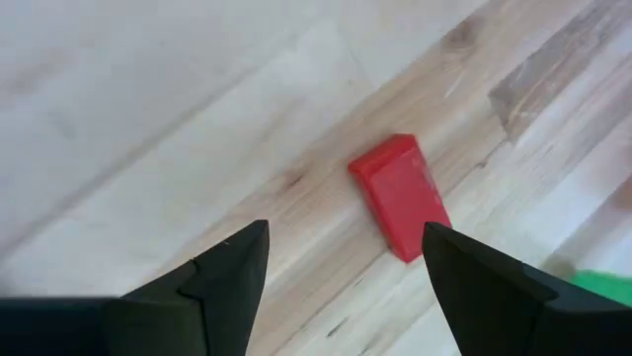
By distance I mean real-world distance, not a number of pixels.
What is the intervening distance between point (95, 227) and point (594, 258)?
33.0cm

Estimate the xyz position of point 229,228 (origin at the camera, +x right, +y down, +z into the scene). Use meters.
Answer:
(-0.042, 0.024, 0.155)

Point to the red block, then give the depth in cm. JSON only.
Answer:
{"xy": [399, 196], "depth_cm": 16.3}

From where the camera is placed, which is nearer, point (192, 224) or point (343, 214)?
point (192, 224)

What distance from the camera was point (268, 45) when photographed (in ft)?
0.481

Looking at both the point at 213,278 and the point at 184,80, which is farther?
the point at 184,80

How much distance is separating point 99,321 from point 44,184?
12.8cm

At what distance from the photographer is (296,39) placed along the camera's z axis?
0.150 m

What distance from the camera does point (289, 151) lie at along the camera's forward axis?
0.158 metres

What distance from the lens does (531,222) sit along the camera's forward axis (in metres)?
0.217

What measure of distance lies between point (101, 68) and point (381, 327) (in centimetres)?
19.5

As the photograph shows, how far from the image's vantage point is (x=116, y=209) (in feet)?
0.455

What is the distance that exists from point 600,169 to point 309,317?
0.762 ft

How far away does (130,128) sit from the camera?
135mm

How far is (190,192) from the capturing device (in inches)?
5.79

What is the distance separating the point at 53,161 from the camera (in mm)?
129

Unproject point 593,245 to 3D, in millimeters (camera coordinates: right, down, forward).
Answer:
(211, 51, 242)
